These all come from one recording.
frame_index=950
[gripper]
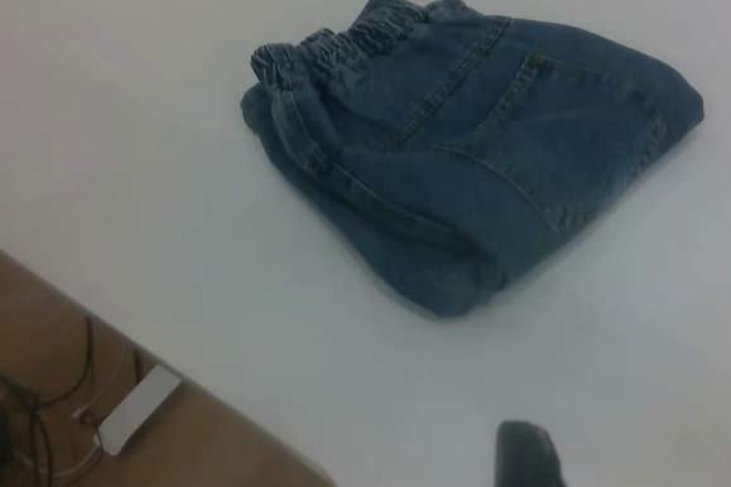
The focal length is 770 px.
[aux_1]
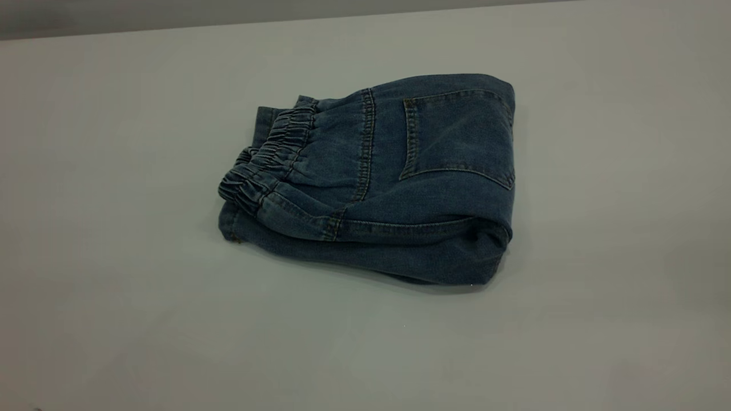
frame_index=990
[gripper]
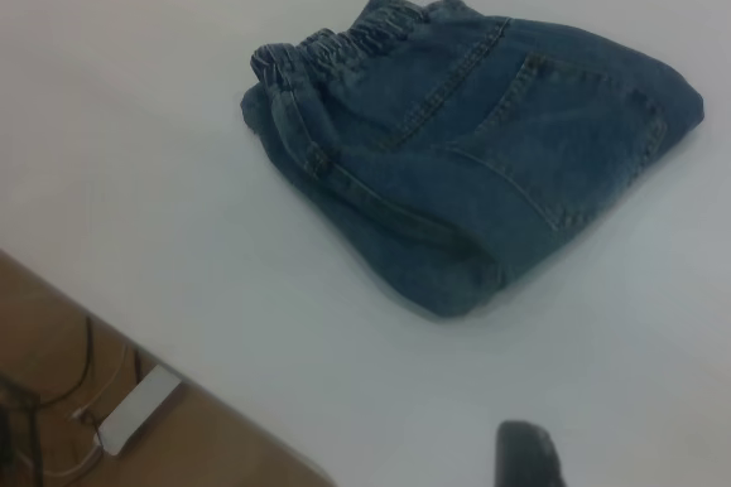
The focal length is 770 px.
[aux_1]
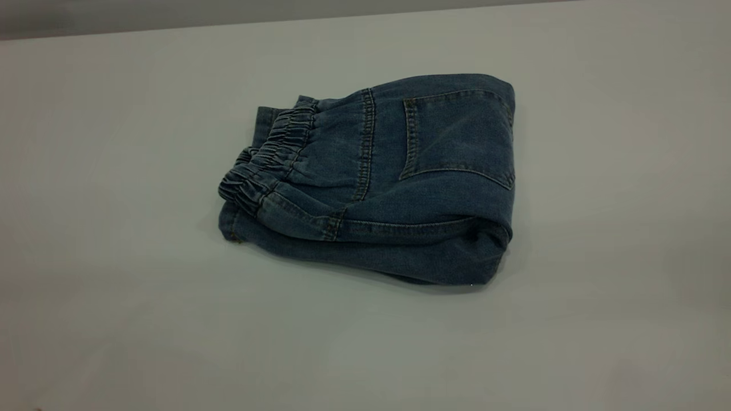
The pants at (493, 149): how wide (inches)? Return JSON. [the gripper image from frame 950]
{"answer_in": 8.6}

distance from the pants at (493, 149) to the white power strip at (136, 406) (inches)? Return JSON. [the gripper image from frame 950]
{"answer_in": 47.3}

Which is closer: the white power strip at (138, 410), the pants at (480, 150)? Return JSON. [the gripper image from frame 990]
{"answer": "pants"}

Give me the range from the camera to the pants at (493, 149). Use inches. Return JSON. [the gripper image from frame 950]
{"answer_in": 19.6}

